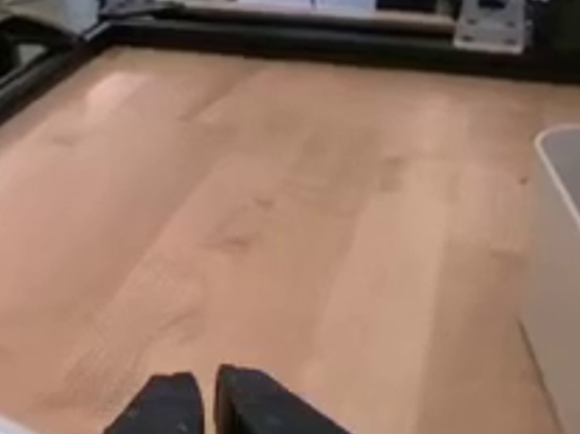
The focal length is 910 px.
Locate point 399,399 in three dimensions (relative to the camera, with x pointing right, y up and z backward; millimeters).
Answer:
(42, -74, -378)

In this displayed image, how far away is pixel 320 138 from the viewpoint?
62.7 cm

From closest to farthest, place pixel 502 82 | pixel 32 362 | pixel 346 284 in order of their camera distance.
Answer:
pixel 32 362 < pixel 346 284 < pixel 502 82

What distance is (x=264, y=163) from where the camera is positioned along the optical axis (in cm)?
58.4

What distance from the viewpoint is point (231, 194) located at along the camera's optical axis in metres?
0.540

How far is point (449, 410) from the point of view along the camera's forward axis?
1.231 feet

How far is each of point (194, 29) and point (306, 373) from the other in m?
0.469

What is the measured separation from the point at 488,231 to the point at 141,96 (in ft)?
0.967

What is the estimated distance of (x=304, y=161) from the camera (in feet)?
1.939

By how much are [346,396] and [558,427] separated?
8.1 centimetres

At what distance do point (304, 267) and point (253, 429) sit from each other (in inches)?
14.99

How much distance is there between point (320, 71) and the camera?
753 mm

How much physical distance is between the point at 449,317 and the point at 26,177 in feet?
0.896

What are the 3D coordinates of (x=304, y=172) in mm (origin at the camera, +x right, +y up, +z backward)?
(6, 27, -573)

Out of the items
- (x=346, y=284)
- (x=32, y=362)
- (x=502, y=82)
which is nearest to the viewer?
(x=32, y=362)

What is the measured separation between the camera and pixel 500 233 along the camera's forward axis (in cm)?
51.1

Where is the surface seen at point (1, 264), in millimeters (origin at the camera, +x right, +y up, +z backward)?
(-150, -25, -455)

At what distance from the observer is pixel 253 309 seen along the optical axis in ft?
1.415

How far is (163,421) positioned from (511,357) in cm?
34.2

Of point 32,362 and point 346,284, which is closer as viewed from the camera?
point 32,362

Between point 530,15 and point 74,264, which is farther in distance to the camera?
point 530,15

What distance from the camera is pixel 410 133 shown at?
0.637 metres
